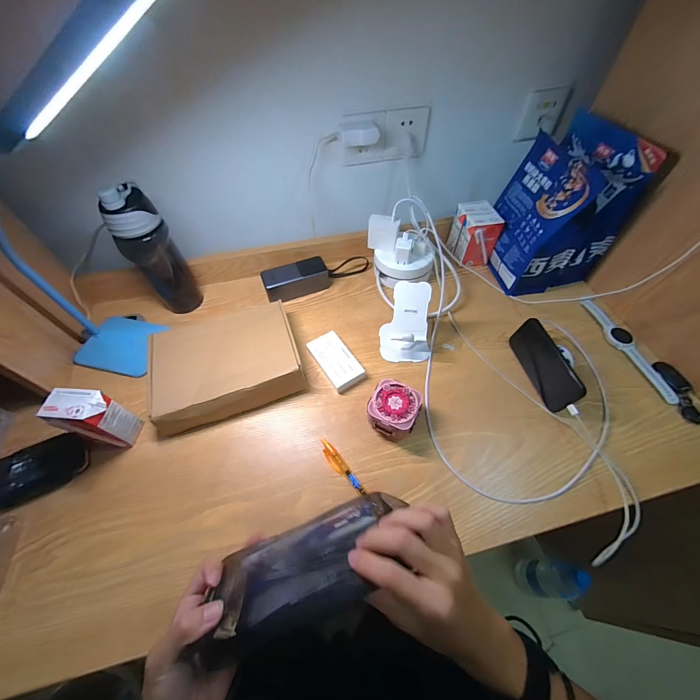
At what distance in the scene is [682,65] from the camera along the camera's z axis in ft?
1.442

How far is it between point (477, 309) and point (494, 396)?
0.186 m

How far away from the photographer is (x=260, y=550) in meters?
0.324

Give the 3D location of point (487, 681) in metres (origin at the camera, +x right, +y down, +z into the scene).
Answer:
(0.111, 0.266, 0.257)

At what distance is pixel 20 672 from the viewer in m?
0.342

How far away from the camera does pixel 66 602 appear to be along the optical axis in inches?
14.72

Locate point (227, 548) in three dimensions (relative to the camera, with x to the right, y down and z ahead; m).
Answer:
(-0.158, 0.255, 0.408)

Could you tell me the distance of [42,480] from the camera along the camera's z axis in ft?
1.440

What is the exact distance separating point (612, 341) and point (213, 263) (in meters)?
0.768

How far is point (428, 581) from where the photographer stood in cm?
24.3

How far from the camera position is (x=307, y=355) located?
561 millimetres

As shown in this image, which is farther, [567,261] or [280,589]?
[567,261]

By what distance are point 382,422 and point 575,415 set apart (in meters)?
0.284

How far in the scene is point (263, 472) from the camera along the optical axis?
1.482 ft

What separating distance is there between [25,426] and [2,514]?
0.428ft

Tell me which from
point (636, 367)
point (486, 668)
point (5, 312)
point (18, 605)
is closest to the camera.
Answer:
point (486, 668)

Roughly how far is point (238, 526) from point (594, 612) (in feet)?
3.319

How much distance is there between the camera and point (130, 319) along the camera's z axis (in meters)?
0.596

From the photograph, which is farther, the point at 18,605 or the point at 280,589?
the point at 18,605

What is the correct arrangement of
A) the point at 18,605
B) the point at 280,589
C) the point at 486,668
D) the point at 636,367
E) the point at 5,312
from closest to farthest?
the point at 486,668
the point at 280,589
the point at 18,605
the point at 5,312
the point at 636,367

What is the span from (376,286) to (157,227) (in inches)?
15.71

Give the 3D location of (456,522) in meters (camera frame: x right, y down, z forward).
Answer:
(0.140, 0.226, 0.415)
